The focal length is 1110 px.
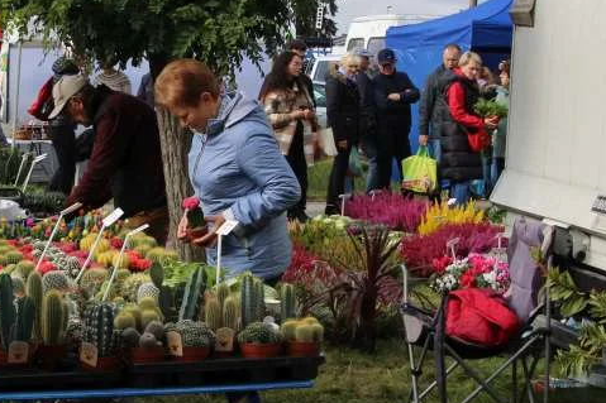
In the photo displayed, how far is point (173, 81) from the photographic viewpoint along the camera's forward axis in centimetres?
450

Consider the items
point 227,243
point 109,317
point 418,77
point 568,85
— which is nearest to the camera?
point 109,317

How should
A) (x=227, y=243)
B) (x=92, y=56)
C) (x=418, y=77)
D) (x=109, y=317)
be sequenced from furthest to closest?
(x=418, y=77)
(x=92, y=56)
(x=227, y=243)
(x=109, y=317)

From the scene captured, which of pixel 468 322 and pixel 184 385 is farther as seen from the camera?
pixel 468 322

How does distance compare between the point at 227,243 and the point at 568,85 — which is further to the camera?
the point at 568,85

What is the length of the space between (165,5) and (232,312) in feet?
10.1

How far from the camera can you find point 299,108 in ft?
33.2

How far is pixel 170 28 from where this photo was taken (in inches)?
250

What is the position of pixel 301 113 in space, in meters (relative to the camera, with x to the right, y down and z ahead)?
(-0.01, -0.80, 10.03)

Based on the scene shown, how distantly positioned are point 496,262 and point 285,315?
295 centimetres

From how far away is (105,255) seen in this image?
4.86m

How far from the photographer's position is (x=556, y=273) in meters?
4.67

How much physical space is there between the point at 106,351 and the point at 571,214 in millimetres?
2837

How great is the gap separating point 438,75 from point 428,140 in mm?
723

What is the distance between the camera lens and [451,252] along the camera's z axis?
7.72 m

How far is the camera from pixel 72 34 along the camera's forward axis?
643 cm

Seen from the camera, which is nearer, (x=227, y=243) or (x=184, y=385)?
(x=184, y=385)

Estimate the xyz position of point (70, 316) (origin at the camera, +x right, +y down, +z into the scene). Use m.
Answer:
(-0.77, 0.38, 3.63)

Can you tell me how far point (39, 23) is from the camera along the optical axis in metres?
6.53

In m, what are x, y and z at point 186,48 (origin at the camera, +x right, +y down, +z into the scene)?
(-0.66, -0.87, 6.25)

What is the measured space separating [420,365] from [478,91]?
631 centimetres

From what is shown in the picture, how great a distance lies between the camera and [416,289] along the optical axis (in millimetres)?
6978

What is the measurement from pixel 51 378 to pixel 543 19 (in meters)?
3.42
